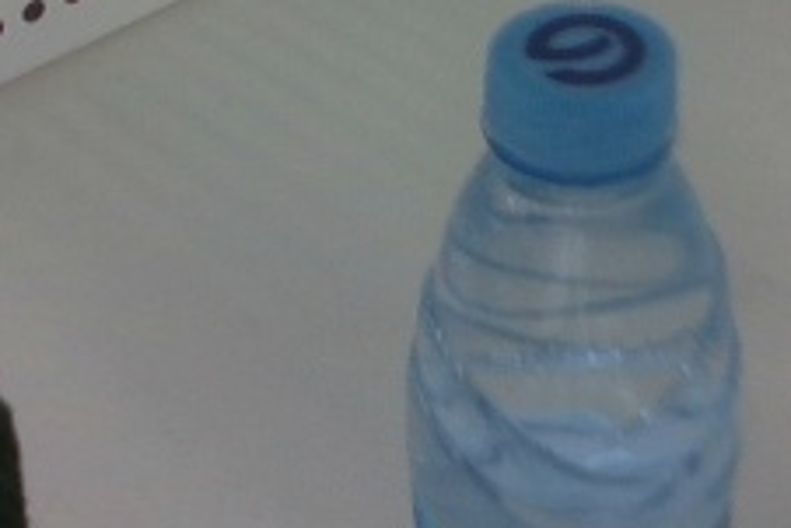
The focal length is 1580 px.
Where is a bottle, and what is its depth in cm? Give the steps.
Pixel: (572, 375)
Opposite edges: (414, 347), (736, 347)
Span in pixels = 736 - 414 = 322 px
Real span ≈ 5.8 cm
Distance from the camera = focal length · real span / span in pixels = 1580 · 5.8 / 322 = 28.5 cm
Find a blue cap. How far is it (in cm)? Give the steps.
Pixel: (579, 78)
Opposite edges: (484, 94), (673, 94)
Span in pixels = 673 - 484 = 189 px
Real span ≈ 3.0 cm
Distance from the camera = focal length · real span / span in pixels = 1580 · 3.0 / 189 = 25.1 cm
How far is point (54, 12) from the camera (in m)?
0.53
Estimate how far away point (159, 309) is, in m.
0.45
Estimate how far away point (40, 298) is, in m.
0.46
